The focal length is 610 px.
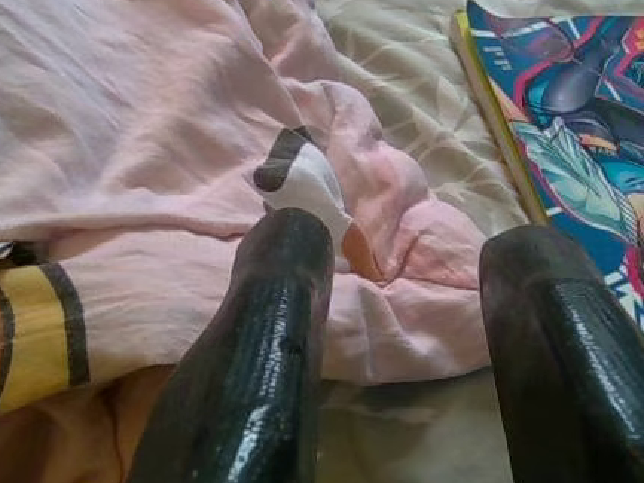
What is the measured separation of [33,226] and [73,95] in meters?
0.051

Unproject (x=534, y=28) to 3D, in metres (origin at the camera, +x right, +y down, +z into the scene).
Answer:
(0.115, -0.115, 0.311)

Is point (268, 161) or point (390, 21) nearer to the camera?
point (268, 161)

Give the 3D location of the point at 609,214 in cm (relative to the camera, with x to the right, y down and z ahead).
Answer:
(11.8, -1.1, 23.7)

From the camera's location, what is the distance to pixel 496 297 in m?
0.094

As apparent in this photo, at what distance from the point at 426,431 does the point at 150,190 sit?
0.115 meters

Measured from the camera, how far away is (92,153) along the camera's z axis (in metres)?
0.174

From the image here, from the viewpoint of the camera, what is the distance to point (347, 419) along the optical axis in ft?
0.637

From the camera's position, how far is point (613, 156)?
258 millimetres

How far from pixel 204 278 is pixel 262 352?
0.089 m

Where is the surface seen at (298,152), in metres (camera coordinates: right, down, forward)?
(-0.008, -0.032, 0.217)

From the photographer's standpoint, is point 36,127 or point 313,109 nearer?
point 36,127

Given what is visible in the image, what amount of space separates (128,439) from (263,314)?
10.2 centimetres

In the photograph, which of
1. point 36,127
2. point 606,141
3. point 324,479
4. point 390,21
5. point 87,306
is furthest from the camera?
point 390,21

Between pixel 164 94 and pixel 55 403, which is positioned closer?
pixel 55 403

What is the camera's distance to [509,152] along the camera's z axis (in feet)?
0.837

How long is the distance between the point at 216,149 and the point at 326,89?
6.9 cm

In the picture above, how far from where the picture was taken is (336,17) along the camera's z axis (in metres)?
0.305

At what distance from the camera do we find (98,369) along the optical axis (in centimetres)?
13.2

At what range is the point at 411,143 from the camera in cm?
25.7

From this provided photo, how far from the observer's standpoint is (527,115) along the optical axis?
0.267m

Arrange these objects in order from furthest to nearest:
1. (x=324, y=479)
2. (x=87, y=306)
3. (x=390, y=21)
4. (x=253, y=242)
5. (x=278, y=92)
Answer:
(x=390, y=21) > (x=278, y=92) > (x=324, y=479) > (x=87, y=306) > (x=253, y=242)
